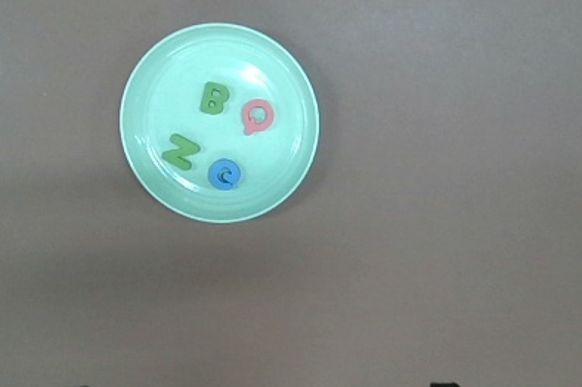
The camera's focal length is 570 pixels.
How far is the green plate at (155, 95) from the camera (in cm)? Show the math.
Actual size ≈ 19.9 cm
Edge pixels: (220, 24), (220, 223)
Apparent size = 223 - 24 = 199 px
Distance = focal length × actual size / apparent size = 570 × 19.9 / 199 = 57.0 cm
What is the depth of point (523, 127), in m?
0.59
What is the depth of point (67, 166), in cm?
60.2
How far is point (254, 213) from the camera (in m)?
0.58
